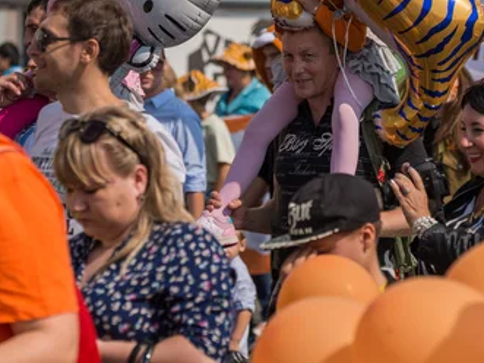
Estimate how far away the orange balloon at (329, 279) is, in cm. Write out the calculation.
Edges: (278, 295), (383, 288)
Physical size ≈ 23.0 cm
Apparent size = √((383 − 278)² + (295 − 288)²) = 105 px
Focal length ≈ 3170 px
Distance from the camera = focal length × physical size ÷ apparent size = 3170 × 23.0 ÷ 105 = 694.4 cm
